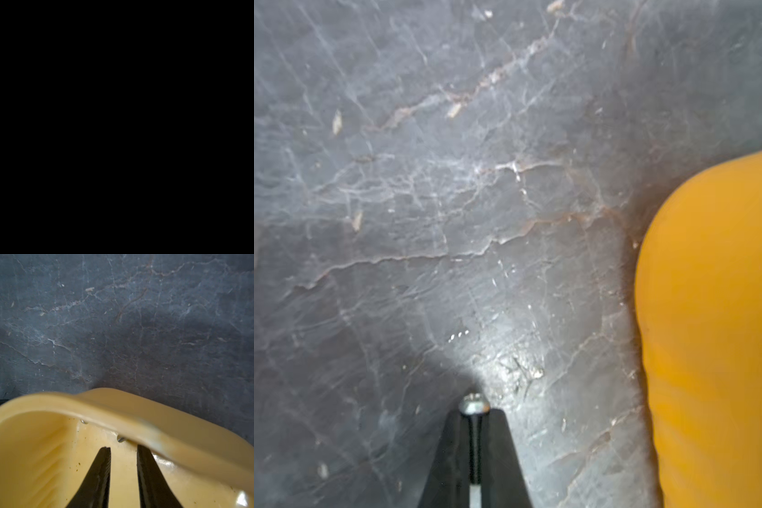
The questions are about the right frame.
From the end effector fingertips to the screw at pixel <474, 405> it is 8 mm.
